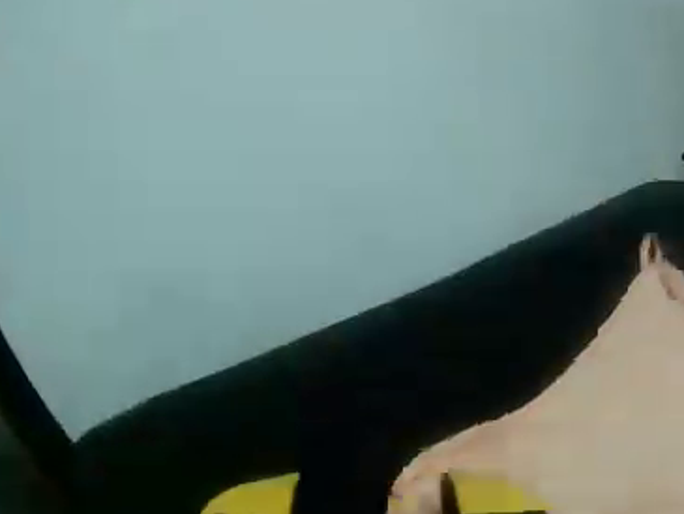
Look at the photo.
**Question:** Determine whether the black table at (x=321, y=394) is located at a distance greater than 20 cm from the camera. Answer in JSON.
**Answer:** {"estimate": true}

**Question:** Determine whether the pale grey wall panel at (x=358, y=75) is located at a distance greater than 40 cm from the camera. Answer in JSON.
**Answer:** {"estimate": true}

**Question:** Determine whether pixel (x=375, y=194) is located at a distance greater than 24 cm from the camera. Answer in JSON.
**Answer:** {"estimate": true}

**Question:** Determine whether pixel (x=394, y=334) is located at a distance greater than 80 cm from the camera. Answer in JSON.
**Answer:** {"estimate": false}

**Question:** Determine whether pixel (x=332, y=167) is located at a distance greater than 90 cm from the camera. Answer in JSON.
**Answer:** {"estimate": false}

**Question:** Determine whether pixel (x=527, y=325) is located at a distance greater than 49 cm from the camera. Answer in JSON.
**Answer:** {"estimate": false}

